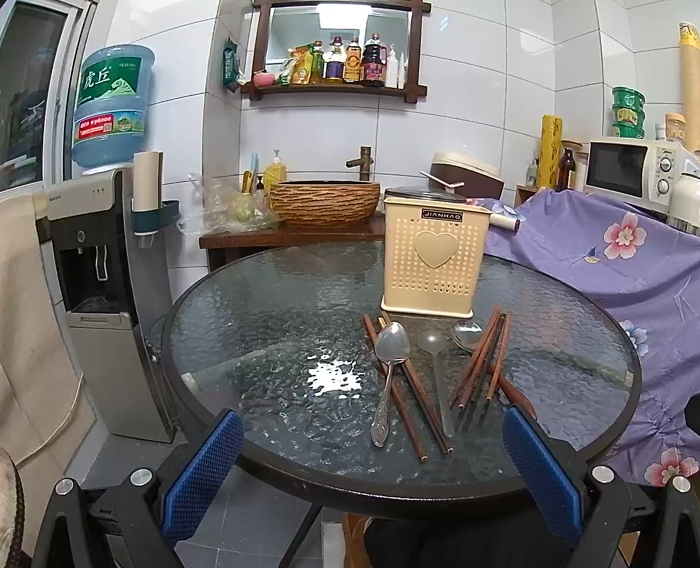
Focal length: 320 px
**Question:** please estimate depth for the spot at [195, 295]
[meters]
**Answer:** 0.509m

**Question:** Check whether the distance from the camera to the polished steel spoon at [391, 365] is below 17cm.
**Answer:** Nope

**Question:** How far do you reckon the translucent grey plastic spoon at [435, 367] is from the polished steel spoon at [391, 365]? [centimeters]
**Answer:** 4.7cm

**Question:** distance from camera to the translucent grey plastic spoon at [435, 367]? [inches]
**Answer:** 12.5in

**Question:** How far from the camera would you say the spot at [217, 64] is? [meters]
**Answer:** 0.863m

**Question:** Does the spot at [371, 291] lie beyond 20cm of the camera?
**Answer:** Yep

